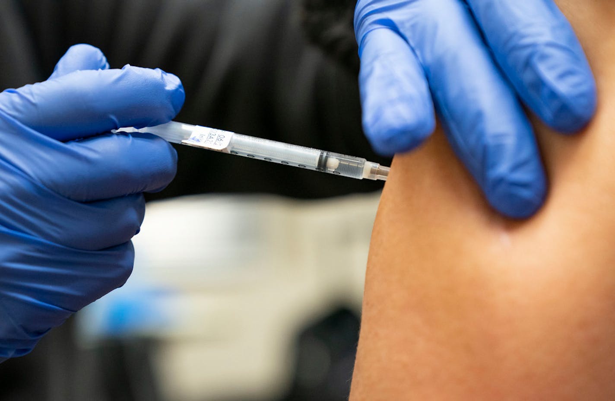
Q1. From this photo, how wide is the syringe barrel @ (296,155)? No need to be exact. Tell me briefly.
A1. About 6 millimeters across.

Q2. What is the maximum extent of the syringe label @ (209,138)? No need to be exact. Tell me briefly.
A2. My estimate is 14 millimeters.

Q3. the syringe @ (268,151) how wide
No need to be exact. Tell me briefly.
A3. Somewhere near 6 millimeters.

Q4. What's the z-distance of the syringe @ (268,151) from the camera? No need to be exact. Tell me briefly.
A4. I'd say 184 millimeters.

